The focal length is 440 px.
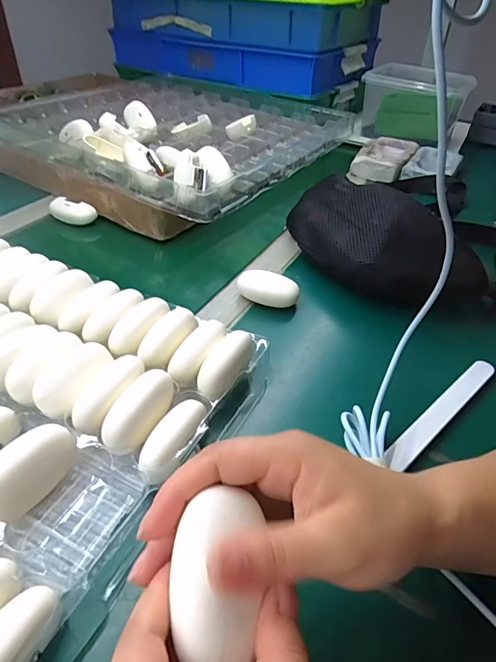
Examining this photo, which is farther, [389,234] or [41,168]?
[41,168]

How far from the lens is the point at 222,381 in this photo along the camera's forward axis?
0.360 m

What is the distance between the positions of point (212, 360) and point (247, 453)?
0.559 ft

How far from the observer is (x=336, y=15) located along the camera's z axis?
0.732 meters

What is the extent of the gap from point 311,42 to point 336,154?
0.220 meters

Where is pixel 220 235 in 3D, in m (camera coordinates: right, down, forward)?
(-0.043, -0.149, 0.683)

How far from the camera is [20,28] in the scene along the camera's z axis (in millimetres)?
1340

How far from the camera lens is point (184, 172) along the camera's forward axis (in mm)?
524

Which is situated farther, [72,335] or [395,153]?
[395,153]

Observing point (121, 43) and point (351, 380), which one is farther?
point (121, 43)

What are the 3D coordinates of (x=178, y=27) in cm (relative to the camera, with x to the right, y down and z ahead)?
(-13.8, -60.4, 85.5)

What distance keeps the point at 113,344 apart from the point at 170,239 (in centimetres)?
24.5

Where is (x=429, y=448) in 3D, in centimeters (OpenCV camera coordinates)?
(14.5, 9.3, 34.6)

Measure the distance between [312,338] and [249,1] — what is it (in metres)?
0.664

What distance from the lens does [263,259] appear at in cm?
55.8

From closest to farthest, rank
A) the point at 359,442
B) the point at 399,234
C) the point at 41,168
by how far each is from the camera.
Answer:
1. the point at 359,442
2. the point at 399,234
3. the point at 41,168

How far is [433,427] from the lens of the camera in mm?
359

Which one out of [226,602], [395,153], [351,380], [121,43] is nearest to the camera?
[226,602]

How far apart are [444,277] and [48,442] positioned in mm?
300

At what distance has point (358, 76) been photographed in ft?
2.916

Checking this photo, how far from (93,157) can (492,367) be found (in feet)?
1.760

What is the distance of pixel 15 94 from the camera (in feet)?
2.938

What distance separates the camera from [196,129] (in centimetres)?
67.8
